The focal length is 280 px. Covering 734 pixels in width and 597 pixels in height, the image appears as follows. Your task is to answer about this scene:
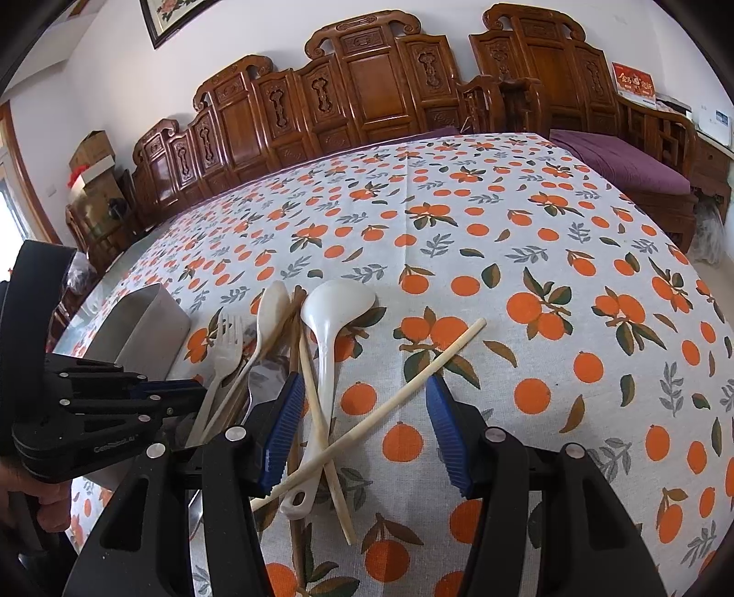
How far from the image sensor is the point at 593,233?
0.19m

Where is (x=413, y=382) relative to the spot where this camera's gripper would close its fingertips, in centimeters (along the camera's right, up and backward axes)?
(2.5, -0.4, -2.3)

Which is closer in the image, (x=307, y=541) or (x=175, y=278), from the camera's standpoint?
(x=307, y=541)

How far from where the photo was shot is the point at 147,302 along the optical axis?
256 millimetres

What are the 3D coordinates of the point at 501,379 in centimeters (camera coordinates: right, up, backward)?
(7.4, -3.8, -13.8)

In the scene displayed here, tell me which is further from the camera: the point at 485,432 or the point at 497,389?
the point at 497,389

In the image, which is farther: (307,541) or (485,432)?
(307,541)

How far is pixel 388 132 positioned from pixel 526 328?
1.17 meters

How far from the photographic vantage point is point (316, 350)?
0.19 meters

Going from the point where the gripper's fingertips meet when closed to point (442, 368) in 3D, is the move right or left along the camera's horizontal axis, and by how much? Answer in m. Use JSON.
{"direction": "right", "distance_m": 0.042}

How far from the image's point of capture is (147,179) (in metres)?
1.35

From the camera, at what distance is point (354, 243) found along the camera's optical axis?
0.901 feet

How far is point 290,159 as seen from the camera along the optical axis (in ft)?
3.86

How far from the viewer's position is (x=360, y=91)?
95.1cm

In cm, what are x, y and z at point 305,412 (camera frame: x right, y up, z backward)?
(-3.5, -6.1, -15.7)

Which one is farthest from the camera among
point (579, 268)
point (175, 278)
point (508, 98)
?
point (508, 98)

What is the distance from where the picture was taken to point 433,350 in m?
0.17

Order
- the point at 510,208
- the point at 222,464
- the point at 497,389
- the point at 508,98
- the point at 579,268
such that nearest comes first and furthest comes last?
1. the point at 222,464
2. the point at 497,389
3. the point at 579,268
4. the point at 510,208
5. the point at 508,98

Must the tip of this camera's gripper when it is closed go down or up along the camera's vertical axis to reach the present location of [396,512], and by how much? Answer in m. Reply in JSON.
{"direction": "down", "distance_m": 0.056}

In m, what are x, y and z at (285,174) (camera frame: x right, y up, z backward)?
(-0.193, 0.325, -0.605)

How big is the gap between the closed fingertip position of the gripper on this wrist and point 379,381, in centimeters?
3.2

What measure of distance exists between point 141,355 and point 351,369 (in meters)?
0.19

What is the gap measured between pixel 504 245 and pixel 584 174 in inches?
9.79

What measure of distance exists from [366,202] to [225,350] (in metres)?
0.24

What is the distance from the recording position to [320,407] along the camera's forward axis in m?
0.16

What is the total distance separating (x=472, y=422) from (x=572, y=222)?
0.24 m

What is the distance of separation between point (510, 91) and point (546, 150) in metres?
0.41
